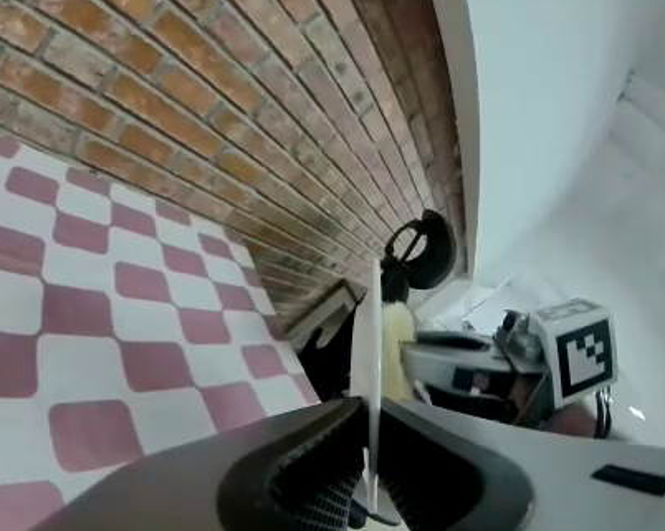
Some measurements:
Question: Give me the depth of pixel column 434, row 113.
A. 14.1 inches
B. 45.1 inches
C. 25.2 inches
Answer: C

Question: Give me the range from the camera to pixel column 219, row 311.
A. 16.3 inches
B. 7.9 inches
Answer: A

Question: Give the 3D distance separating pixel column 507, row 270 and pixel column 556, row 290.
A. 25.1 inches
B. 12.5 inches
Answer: A

